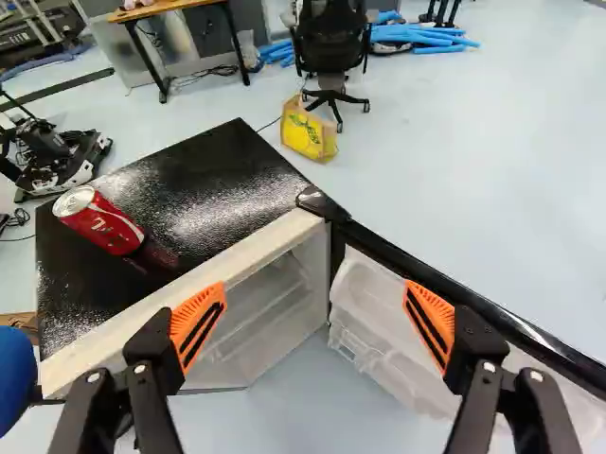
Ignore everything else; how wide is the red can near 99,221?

Probably around 5.9 centimetres.

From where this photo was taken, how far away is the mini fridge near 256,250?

It's roughly 34.8 centimetres from the lens.

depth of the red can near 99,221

The camera is 30.2 centimetres from the red can near 99,221.

